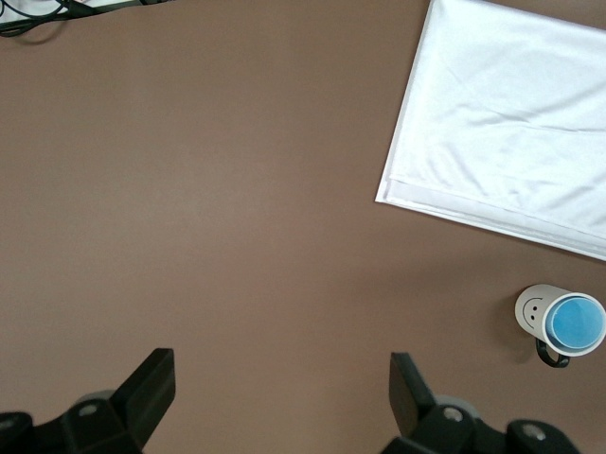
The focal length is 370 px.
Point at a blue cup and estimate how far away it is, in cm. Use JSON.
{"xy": [575, 323], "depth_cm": 53.0}
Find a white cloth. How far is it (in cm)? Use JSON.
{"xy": [497, 150], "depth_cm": 60.2}
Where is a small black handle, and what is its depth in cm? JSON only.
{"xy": [542, 352], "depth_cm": 61.3}
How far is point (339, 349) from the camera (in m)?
0.63
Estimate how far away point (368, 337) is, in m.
0.63
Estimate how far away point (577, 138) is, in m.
0.60
